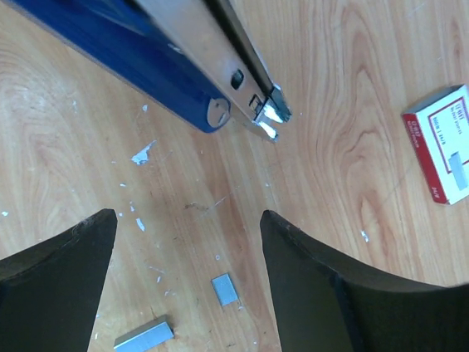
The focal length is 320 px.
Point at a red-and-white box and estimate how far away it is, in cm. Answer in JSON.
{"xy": [437, 121], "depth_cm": 20.3}
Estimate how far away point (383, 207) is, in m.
0.22
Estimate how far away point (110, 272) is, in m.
0.20
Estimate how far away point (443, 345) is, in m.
0.04
